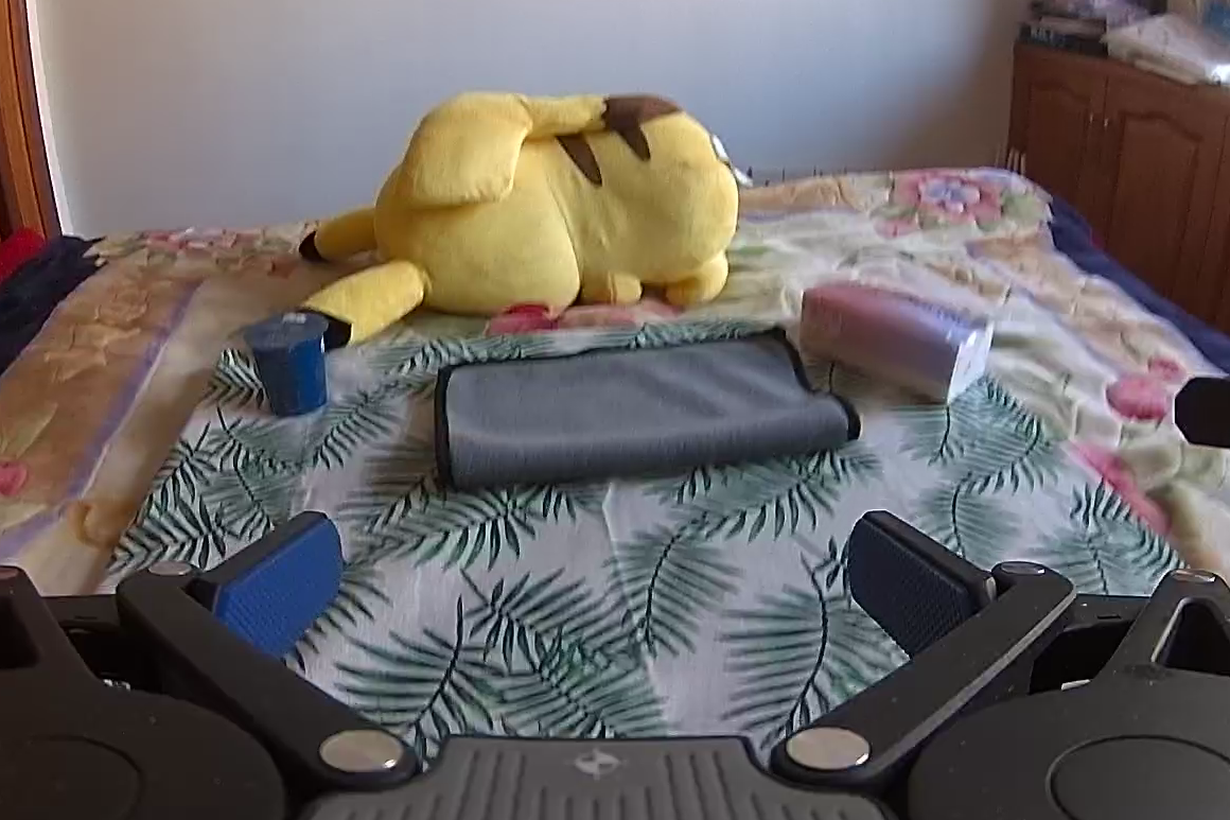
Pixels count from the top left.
breadth of the pink-and-white tissue pack	7.5 centimeters
estimated depth of the small blue cup	55.9 centimeters
the grey towel/the palm-leaf sheet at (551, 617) farther from lens	the grey towel
closer one (the pink-and-white tissue pack, the yellow Pikachu plush)	the pink-and-white tissue pack
